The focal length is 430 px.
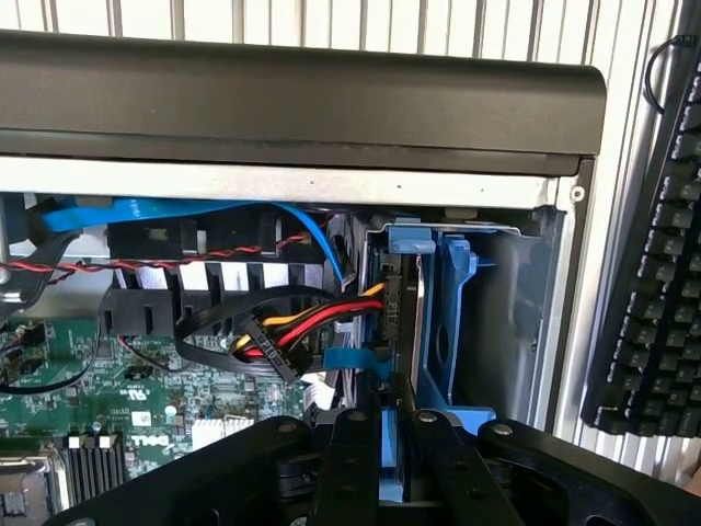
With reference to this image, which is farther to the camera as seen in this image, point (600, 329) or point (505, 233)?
point (600, 329)

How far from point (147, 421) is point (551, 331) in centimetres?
28.7

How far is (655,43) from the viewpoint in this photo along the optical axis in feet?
0.99

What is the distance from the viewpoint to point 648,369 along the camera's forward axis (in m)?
0.32

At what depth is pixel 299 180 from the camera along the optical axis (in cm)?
13.9

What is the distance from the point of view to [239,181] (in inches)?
5.41

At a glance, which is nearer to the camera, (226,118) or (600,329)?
(226,118)

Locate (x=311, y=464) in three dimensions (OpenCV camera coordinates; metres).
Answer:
(-0.009, 0.045, 0.098)

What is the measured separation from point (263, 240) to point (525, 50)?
0.769 feet

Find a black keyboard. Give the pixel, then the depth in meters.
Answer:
[652, 275], 0.304 meters

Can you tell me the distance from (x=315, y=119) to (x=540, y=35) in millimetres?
245

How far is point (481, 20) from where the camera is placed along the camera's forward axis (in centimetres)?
29.2

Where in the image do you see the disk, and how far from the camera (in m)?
(397, 330), 0.166 m

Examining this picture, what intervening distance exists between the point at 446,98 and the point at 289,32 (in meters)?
0.20

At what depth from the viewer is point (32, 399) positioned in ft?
1.00

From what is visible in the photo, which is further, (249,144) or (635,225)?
(635,225)

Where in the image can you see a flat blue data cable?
(190, 207)

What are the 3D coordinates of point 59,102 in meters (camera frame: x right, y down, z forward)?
(-0.088, -0.050, 0.129)

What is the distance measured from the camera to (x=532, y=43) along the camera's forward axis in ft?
0.97

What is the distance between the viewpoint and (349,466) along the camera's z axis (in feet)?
0.27
